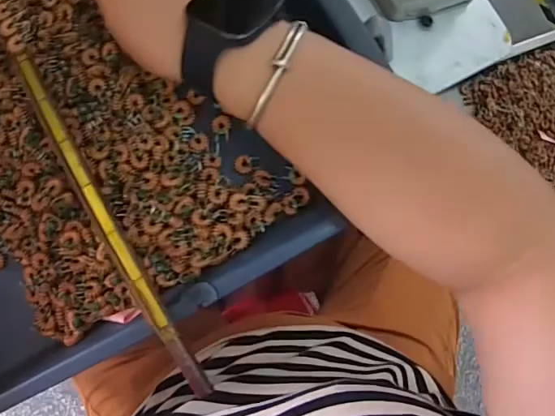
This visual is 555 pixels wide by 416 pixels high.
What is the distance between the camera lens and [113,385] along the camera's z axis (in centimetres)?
47.5

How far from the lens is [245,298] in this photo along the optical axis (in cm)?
98.5

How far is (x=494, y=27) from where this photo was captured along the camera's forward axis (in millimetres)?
359

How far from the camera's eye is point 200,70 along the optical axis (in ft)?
0.801

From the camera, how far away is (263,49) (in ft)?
0.772

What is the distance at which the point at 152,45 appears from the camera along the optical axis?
0.244 m

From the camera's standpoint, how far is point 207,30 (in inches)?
9.13

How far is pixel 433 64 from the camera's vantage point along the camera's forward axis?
34.4 cm
